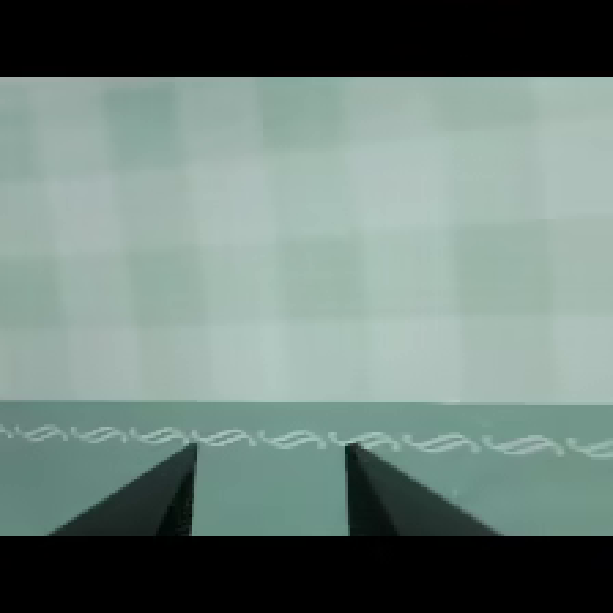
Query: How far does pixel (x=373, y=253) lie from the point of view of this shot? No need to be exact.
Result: Approximately 29 centimetres
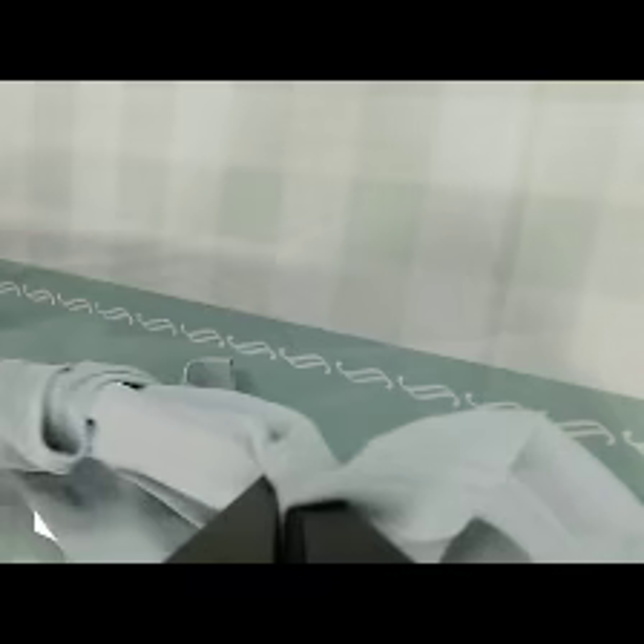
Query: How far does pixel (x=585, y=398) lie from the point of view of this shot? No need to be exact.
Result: Approximately 30 centimetres
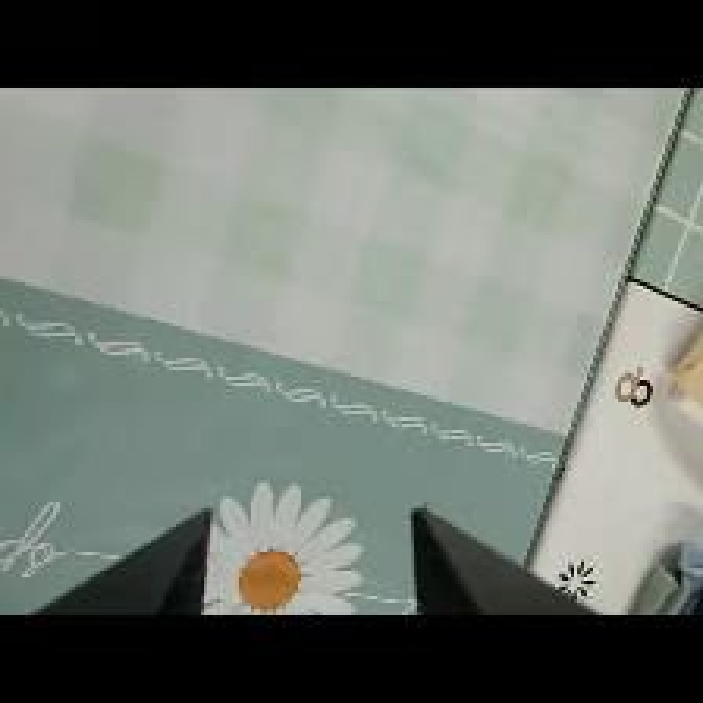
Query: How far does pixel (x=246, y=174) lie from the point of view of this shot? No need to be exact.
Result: Approximately 39 centimetres
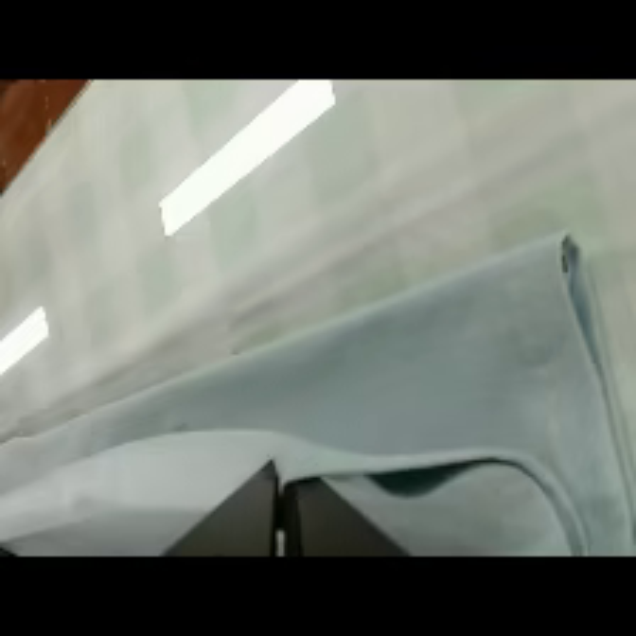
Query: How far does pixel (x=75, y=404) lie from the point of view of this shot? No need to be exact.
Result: Approximately 49 centimetres
